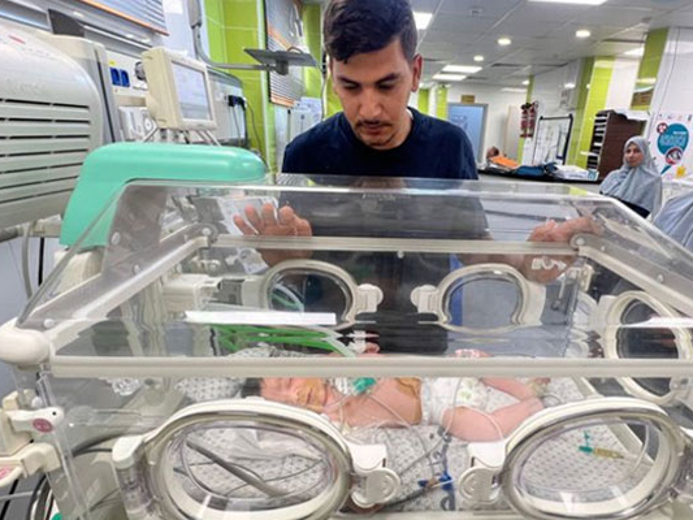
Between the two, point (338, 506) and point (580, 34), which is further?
point (580, 34)

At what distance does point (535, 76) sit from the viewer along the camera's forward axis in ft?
26.3

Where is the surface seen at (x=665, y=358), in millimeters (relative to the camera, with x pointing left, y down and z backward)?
(-402, 124, -440)

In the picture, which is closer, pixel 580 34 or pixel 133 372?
pixel 133 372

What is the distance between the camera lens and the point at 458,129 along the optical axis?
1169 mm

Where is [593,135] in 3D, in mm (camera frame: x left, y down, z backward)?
(-3950, -1981, -5701)

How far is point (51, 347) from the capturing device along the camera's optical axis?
448mm

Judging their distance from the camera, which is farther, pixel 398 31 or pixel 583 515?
pixel 398 31

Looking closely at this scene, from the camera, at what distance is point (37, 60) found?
27.0 inches

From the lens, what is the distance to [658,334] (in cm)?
47

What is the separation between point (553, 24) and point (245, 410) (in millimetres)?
5364

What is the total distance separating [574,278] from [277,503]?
0.82m

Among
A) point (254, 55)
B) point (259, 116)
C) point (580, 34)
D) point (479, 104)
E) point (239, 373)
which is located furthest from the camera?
point (479, 104)

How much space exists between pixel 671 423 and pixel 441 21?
16.6 ft

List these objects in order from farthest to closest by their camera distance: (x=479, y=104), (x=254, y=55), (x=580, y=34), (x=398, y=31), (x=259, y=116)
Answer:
(x=479, y=104)
(x=580, y=34)
(x=259, y=116)
(x=254, y=55)
(x=398, y=31)

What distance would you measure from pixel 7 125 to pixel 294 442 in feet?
2.03

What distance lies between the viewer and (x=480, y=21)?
4275 mm

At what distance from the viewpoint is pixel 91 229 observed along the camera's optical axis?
2.15ft

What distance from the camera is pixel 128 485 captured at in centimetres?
47

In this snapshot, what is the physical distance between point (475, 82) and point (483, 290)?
10438mm

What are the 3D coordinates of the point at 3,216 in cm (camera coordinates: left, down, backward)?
(53, -7, -66)

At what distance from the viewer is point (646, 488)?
0.49 m

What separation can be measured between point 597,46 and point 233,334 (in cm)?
680
